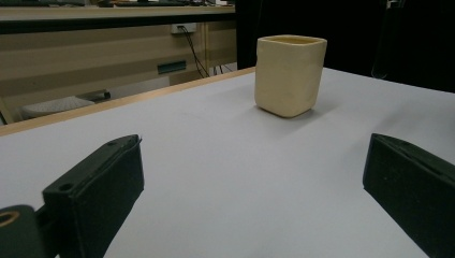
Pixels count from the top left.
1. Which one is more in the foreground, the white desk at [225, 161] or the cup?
The white desk.
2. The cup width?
9.6 cm.
